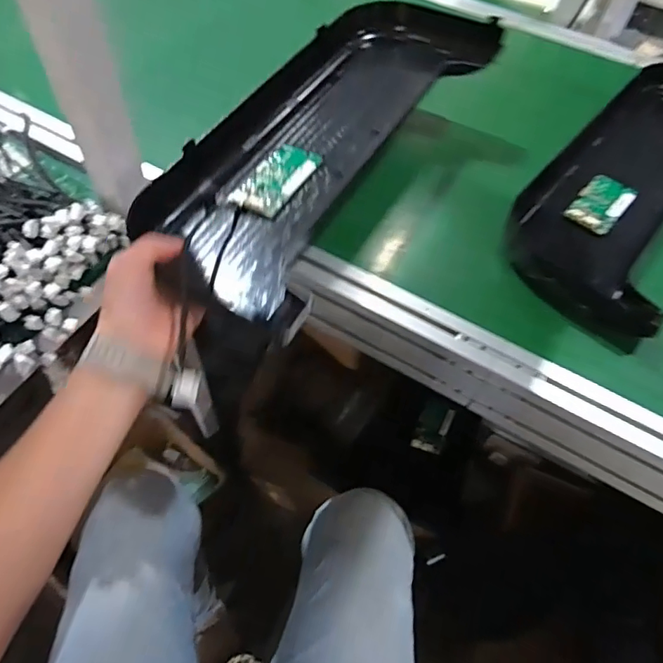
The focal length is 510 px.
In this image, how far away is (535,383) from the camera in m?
0.475

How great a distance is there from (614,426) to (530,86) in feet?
1.499

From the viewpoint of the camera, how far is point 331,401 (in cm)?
115.0

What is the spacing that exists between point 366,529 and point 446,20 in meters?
0.614

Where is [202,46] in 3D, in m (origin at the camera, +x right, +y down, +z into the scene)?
(-0.355, -0.787, 1.399)

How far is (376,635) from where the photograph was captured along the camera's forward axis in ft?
1.707

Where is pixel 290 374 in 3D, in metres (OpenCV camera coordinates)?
(-0.093, 0.097, 1.145)

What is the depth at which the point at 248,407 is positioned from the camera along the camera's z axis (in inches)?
43.31

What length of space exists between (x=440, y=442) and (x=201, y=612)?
479 mm

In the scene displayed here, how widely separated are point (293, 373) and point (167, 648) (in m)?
0.677

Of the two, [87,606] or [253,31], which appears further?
[253,31]

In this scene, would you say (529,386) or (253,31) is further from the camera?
(253,31)

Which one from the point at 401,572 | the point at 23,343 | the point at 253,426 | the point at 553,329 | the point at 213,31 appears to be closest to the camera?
the point at 23,343

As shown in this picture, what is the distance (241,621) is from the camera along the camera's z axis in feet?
3.400

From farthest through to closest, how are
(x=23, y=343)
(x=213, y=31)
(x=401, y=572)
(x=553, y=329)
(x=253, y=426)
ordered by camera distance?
(x=213, y=31), (x=253, y=426), (x=401, y=572), (x=553, y=329), (x=23, y=343)

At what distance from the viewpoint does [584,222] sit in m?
0.582

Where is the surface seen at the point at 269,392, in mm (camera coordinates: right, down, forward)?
(-138, 135, 1125)

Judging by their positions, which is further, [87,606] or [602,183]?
[602,183]

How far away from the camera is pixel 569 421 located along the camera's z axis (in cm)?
45.9

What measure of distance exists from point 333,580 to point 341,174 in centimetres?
43.4

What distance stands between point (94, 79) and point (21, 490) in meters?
0.334

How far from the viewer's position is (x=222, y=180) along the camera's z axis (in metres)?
0.502

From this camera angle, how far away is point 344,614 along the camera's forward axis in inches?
21.00
